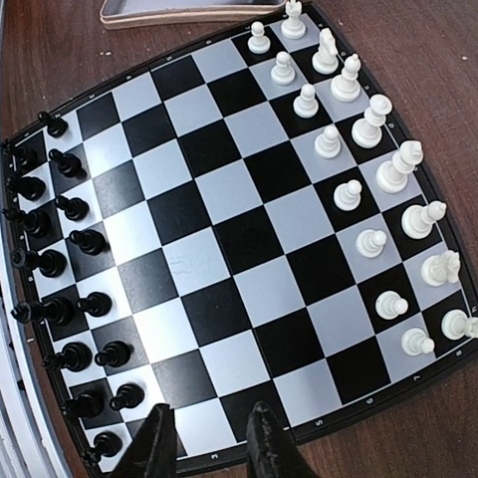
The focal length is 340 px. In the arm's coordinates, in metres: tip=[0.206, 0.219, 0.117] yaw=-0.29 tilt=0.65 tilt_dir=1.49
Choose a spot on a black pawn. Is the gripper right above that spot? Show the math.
Black pawn: pixel (130, 395)
Spot straight below the gripper: (236, 368)
Offset right in the picture: about -0.062 m
Offset up in the picture: about -0.019 m
Picture right, in the arm's axes = (cos(yaw), sin(yaw)) = (cos(-0.29), sin(-0.29)) = (0.958, -0.286)
Picture up, in the arm's axes = (-sin(yaw), cos(yaw)) = (0.286, 0.958)
Move = offset right * picture right + offset up * picture up = -0.062 * (0.958, -0.286) + (-0.019) * (0.286, 0.958) = (-0.065, 0.000) m
New position = tip + move = (0.206, 0.219) + (-0.065, 0.000) = (0.141, 0.219) m
Length of the move = sqrt((-0.065)^2 + 0.000^2) = 0.065 m
Lined up (within 0.02 m)? 0.065 >= 0.02, so no
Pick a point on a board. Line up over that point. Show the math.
Board: pixel (238, 283)
Spot straight below the gripper: (236, 368)
Offset right in the picture: about 0.002 m
Offset up in the picture: about 0.049 m
Picture right, in the arm's axes = (cos(yaw), sin(yaw)) = (cos(-0.29), sin(-0.29)) = (0.958, -0.286)
Picture up, in the arm's axes = (-sin(yaw), cos(yaw)) = (0.286, 0.958)
Move = offset right * picture right + offset up * picture up = 0.002 * (0.958, -0.286) + 0.049 * (0.286, 0.958) = (0.016, 0.046) m
New position = tip + move = (0.206, 0.219) + (0.016, 0.046) = (0.222, 0.265) m
Length of the move = sqrt(0.016^2 + 0.046^2) = 0.049 m
Already lined up (within 0.02 m)? 0.049 >= 0.02, so no
